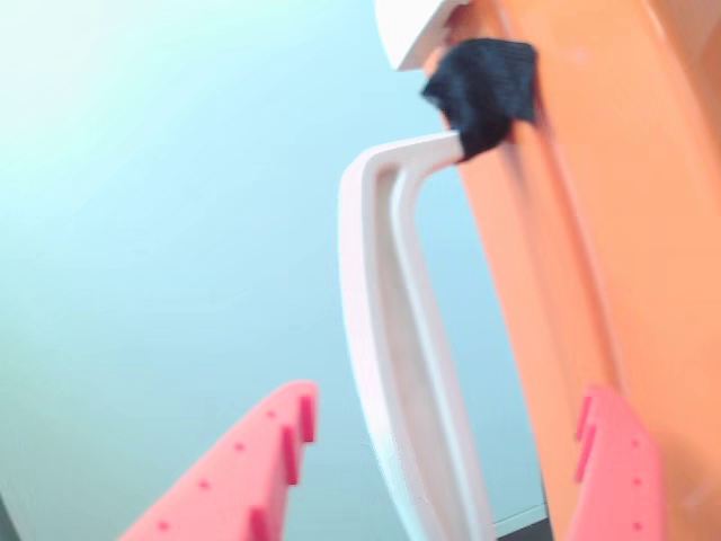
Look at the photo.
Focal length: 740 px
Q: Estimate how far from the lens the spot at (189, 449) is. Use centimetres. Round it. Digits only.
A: 59
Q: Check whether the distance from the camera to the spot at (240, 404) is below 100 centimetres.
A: Yes
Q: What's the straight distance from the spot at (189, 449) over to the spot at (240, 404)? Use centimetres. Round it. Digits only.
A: 6
